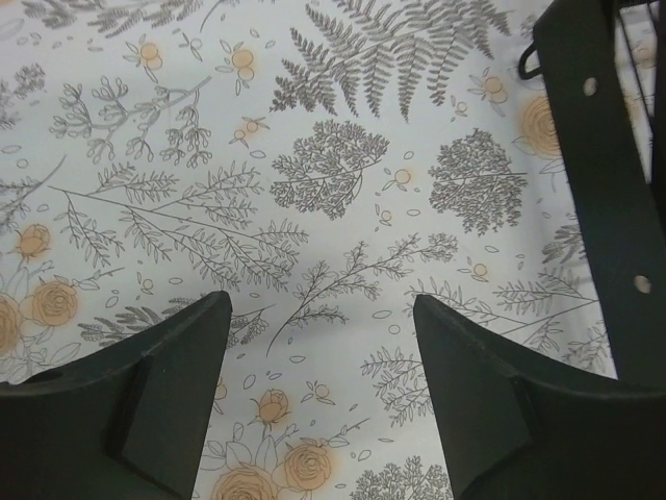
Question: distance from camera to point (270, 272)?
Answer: Looks like 24.0 centimetres.

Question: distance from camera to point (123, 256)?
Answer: Looks like 24.0 centimetres.

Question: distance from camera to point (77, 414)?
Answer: Looks like 6.1 centimetres.

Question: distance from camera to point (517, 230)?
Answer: Looks like 24.3 centimetres.

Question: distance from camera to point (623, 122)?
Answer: Looks like 18.3 centimetres.

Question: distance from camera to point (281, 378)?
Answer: Looks like 23.6 centimetres.

